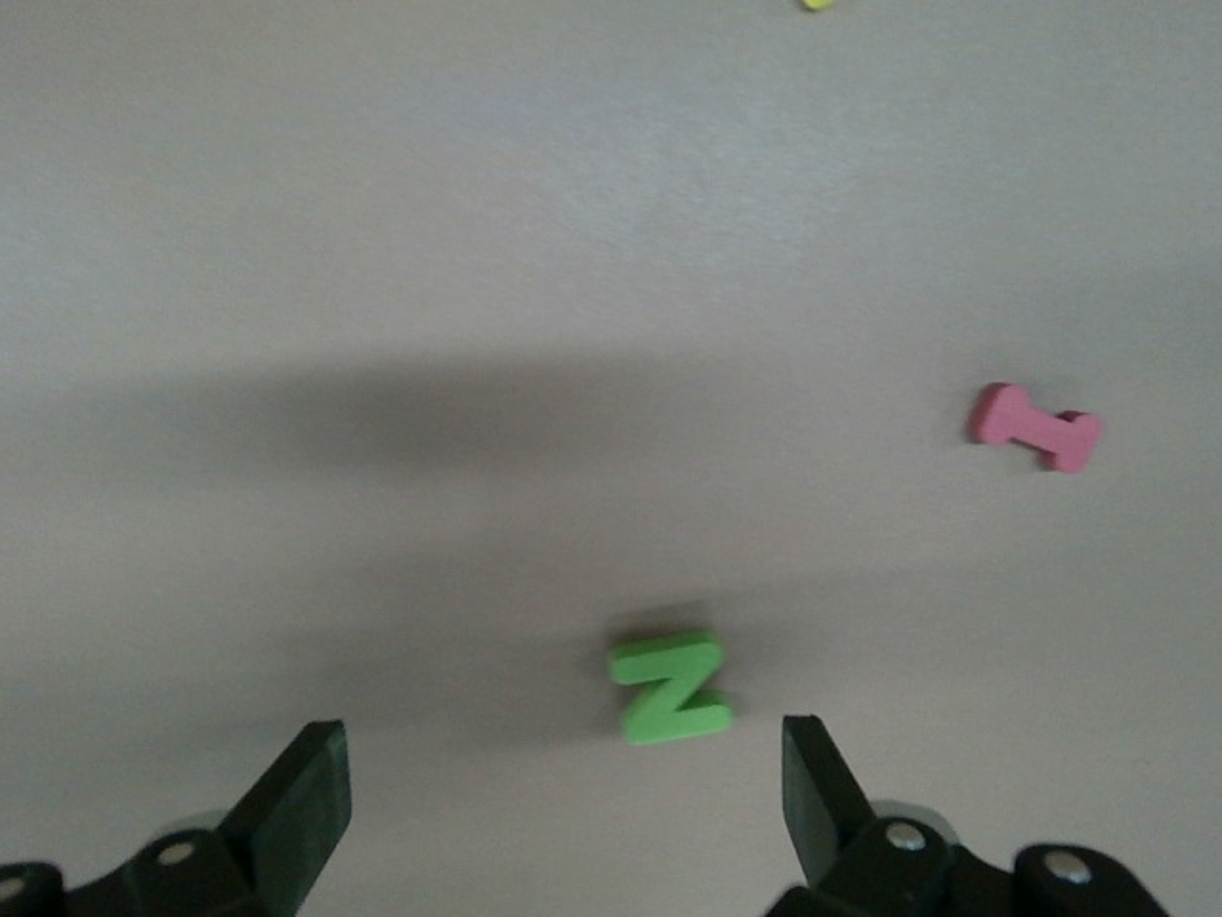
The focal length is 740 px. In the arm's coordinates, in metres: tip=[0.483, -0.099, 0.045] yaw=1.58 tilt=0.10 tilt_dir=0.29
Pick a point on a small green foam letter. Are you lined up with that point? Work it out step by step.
Small green foam letter: at (673, 707)
Going straight down, the gripper lands at: (571, 632)
Gap right in the picture ≈ 0.029 m
Gap up in the picture ≈ -0.021 m
Picture right, in the arm's axes = (cos(yaw), sin(yaw)) = (cos(1.58), sin(1.58)) = (-0.009, 1.000)
Picture up, in the arm's axes = (-sin(yaw), cos(yaw)) = (-1.000, -0.009)
Move = gap right × picture right + gap up × picture up = 0.029 × (-0.009, 1.000) + (-0.021) × (-1.000, -0.009) = (0.021, 0.029) m
New position = tip + move = (0.483, -0.099) + (0.021, 0.029) = (0.504, -0.070) m
Length of the move = √(0.021² + 0.029²) = 0.036 m
Lined up (within 0.02 m)? 0.036 ≥ 0.02, so no
